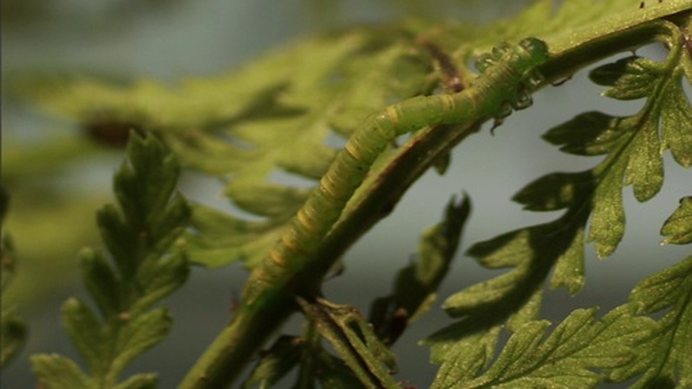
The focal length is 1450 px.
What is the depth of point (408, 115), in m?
0.080
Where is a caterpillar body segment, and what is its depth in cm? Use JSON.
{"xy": [380, 135], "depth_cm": 8.1}
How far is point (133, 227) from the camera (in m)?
0.088
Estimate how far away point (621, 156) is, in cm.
8.0
